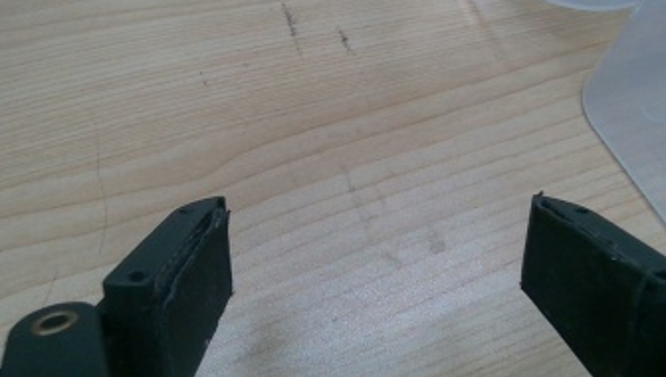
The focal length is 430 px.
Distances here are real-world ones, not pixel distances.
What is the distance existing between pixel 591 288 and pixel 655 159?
4.23 inches

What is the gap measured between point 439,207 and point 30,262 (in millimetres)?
140

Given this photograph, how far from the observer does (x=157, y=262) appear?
7.0 centimetres

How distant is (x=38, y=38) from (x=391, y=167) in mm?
168

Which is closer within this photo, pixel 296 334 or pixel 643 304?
pixel 643 304

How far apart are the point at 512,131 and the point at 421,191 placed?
4.7 centimetres

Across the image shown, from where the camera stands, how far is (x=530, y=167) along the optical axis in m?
0.161

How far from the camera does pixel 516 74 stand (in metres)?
0.183

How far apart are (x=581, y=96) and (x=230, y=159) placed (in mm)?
144

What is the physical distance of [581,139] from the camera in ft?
0.548

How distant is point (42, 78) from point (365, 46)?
0.454 ft

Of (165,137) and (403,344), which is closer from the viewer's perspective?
(403,344)

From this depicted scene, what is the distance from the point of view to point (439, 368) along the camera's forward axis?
127 mm

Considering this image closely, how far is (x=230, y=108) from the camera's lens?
17.5 centimetres

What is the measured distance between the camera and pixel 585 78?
18.3cm

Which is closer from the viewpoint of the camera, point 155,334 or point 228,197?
point 155,334

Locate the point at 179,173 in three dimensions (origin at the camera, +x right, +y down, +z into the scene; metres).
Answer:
(-0.057, -0.005, 0.160)

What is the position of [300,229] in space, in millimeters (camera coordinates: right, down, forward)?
(-11, 14, 149)

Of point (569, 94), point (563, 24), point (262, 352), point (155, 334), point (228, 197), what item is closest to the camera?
point (155, 334)

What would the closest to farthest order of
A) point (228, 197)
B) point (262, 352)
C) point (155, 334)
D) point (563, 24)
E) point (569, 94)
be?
point (155, 334) → point (262, 352) → point (228, 197) → point (569, 94) → point (563, 24)

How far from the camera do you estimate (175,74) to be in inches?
7.21

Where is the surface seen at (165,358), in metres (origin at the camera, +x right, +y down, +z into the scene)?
(-0.027, 0.027, 0.068)

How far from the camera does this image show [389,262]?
14.3cm
